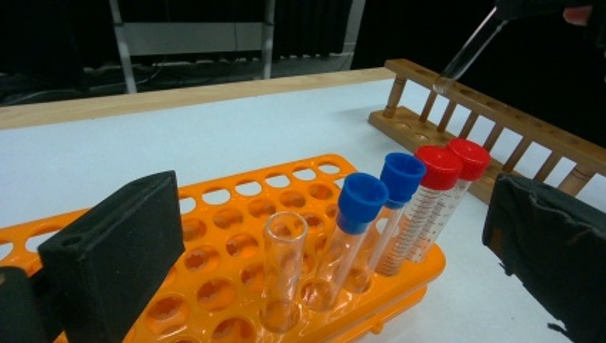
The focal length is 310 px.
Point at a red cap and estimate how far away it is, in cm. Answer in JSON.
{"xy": [473, 155], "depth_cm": 14.3}
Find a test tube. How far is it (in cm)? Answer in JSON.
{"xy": [362, 197], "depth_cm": 11.2}
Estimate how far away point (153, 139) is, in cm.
32.5
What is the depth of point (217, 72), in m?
2.061
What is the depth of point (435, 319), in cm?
20.6
